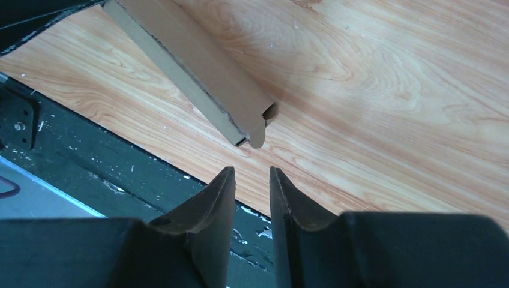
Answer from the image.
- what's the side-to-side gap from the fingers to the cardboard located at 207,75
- 2.2 cm to the left
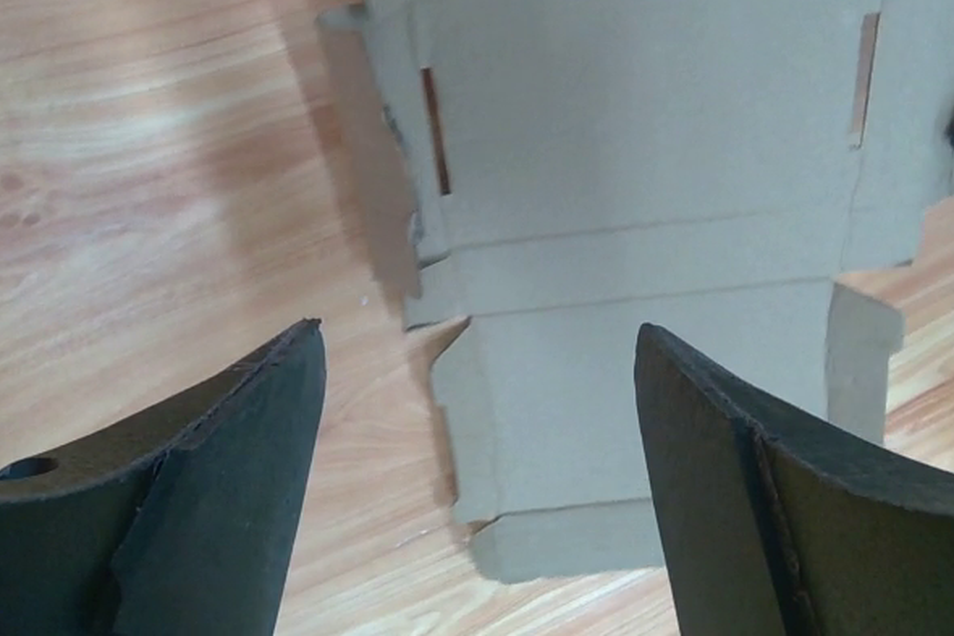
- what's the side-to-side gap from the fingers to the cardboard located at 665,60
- 5.7 cm to the right
